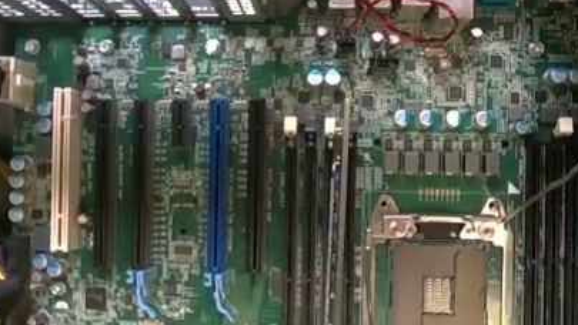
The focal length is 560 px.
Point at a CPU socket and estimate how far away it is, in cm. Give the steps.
Position in the image: (437, 288)
Edge pixels: (366, 285), (512, 289)
Size in the image = sqrt((512 - 366)^2 + (289 - 285)^2) = 146 px
Physical size: about 7.6 cm
Depth = focal length * physical size / size in the image = 560 * 7.6 / 146 = 29.2 cm
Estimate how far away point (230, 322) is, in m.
0.301
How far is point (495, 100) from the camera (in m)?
0.295
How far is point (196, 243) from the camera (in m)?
0.303
